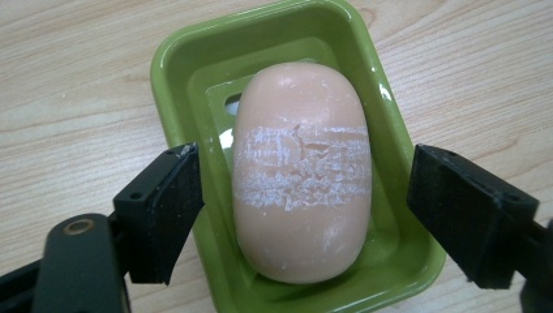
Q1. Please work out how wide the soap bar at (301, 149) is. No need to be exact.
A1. Roughly 54 mm

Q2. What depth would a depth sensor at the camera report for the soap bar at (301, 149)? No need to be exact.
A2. Roughly 106 mm

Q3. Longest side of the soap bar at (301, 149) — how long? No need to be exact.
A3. Roughly 86 mm

